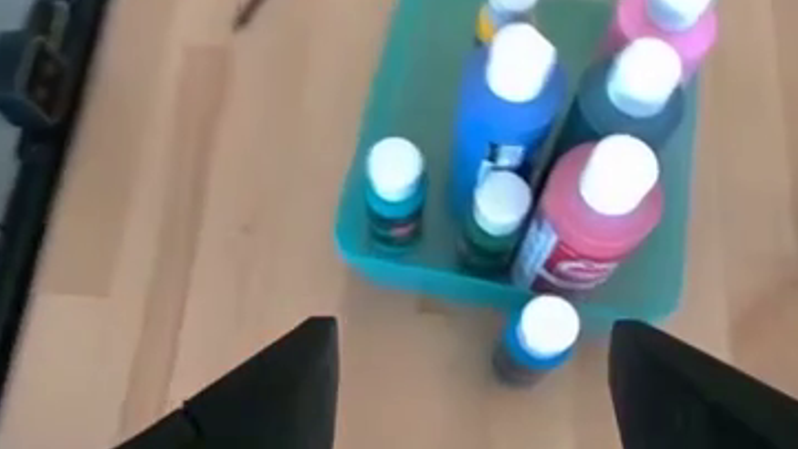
- How far does the blue bottle at (513, 76) sit to either side of the jaws?
- Right 0.032 meters.
- How far does the pink bottle at (602, 200) sit to either side of the jaws?
- Right 0.066 meters.
- Along the approach direction, how far must the gripper still advance to reach the pink bottle at (602, 200)?
- 0.184 meters.
